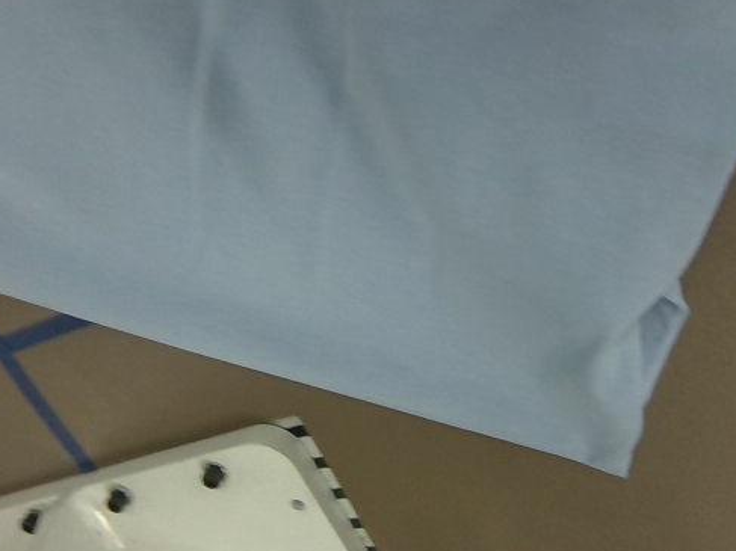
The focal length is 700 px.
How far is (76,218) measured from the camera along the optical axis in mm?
307

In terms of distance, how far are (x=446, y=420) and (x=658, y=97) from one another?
158mm

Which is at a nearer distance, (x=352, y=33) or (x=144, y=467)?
(x=352, y=33)

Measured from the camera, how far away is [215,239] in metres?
0.295

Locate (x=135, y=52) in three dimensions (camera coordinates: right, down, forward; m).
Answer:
(-0.087, -0.084, 0.267)

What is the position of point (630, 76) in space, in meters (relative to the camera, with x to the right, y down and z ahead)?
(0.088, -0.067, 0.228)

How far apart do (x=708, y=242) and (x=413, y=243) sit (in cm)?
10.9

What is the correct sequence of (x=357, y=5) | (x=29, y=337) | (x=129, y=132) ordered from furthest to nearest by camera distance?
(x=29, y=337) → (x=129, y=132) → (x=357, y=5)

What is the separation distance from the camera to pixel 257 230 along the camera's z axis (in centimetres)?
28.8

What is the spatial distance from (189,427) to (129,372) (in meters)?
0.040

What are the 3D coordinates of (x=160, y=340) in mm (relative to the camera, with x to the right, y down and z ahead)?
(-94, 29, 324)

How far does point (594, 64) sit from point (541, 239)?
6.5cm

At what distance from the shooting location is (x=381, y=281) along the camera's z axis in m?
0.284

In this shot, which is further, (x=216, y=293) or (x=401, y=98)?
(x=216, y=293)

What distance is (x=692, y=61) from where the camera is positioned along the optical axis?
221 mm

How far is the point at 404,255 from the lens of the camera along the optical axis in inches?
10.90

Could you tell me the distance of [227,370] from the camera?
1.070ft

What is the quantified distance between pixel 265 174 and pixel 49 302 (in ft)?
0.427

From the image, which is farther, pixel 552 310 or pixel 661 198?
pixel 552 310

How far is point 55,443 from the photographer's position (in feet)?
1.225

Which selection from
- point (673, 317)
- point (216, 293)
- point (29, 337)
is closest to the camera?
point (673, 317)

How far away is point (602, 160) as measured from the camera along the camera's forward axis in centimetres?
24.2

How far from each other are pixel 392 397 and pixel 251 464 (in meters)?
0.082
